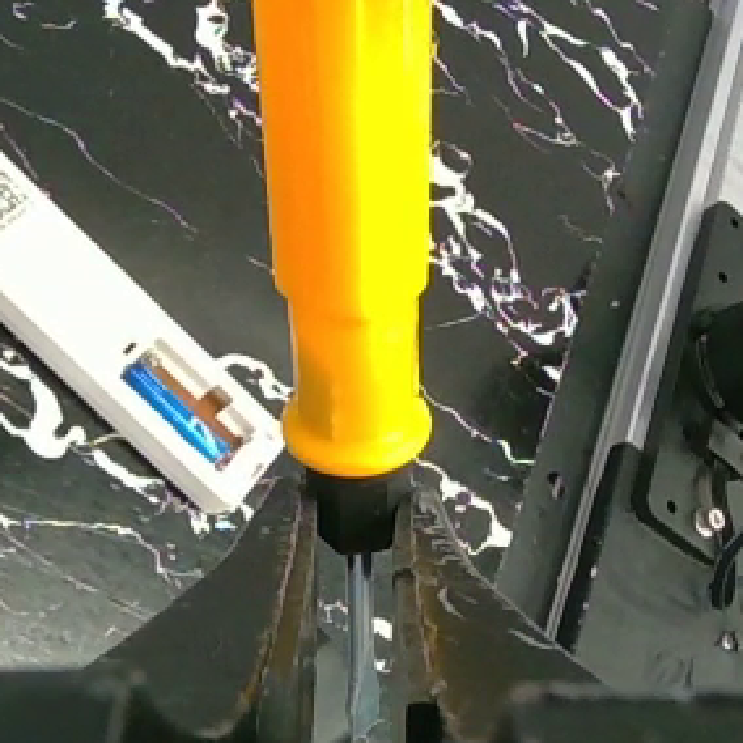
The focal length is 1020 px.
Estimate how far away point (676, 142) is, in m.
0.56
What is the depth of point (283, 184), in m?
0.11
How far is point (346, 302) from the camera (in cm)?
11.5
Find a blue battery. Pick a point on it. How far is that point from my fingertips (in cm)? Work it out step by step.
Where the fingertips would meet: at (351, 511), depth: about 14.9 cm
Blue battery: at (142, 380), depth: about 33.0 cm
Ahead = object depth - fingertip depth = 33.0 - 14.9 = 18.1 cm
Right of the fingertips: about -7.0 cm
Down from the fingertips: about -1.9 cm
Straight-line distance = sqrt(ahead^2 + right^2 + down^2) = sqrt(18.1^2 + (-7.0)^2 + (-1.9)^2) = 19.5 cm
